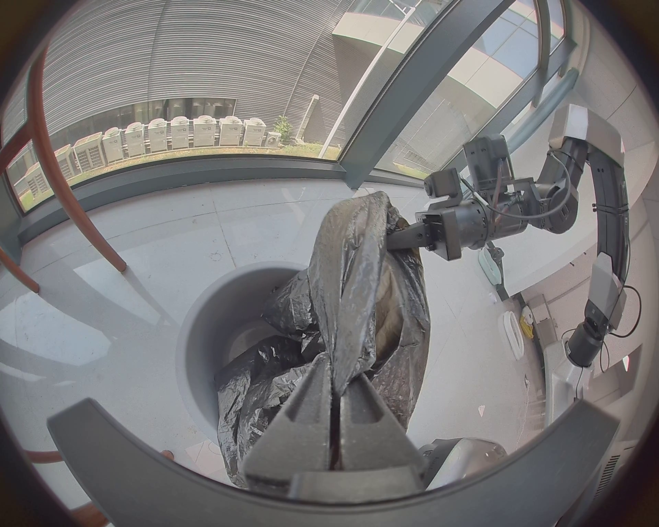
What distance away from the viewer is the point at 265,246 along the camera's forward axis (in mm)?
489

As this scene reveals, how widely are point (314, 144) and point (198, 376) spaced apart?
2.871 ft

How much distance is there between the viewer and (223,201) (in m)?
0.493

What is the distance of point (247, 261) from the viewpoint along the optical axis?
1.451ft

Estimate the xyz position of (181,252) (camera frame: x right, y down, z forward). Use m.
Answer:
(-0.366, -0.028, 0.363)

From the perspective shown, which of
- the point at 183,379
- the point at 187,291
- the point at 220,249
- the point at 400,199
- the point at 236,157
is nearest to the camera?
the point at 183,379

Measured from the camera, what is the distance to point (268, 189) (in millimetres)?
613

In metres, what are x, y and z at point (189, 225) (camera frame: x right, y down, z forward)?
(-0.379, -0.103, 0.404)

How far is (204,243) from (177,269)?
96 millimetres

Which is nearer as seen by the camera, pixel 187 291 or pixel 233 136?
pixel 187 291

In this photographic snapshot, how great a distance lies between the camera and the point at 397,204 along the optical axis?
1.082 m

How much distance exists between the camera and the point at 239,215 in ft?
1.635

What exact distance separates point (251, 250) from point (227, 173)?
1.022 ft

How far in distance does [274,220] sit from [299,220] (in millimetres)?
89

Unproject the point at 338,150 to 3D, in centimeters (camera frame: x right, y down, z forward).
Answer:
(5.0, -57.6, 81.8)

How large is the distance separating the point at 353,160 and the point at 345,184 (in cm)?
12.9

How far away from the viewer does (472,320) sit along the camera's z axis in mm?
858

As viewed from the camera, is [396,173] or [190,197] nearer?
[190,197]

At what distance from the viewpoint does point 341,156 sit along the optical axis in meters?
0.843

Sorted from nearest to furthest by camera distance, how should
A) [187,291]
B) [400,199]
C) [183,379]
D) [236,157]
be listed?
1. [183,379]
2. [187,291]
3. [236,157]
4. [400,199]

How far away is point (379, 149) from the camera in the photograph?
69.9cm

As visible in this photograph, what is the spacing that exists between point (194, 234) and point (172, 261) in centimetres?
9.6

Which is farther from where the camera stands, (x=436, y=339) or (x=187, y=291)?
(x=436, y=339)
